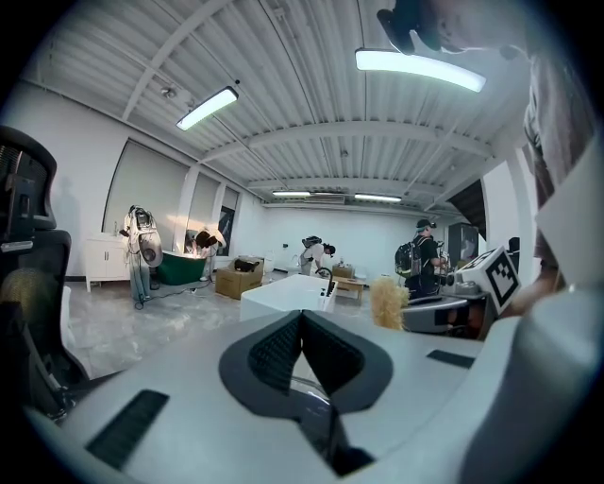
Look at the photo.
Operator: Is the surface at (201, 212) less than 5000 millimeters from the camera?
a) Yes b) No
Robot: a) Yes
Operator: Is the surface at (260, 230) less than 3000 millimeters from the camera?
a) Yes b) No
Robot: b) No
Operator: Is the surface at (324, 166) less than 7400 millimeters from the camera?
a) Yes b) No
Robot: a) Yes
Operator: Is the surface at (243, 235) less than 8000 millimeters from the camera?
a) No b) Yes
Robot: b) Yes
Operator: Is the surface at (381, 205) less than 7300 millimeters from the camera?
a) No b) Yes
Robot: b) Yes
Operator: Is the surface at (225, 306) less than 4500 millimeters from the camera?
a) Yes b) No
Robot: a) Yes
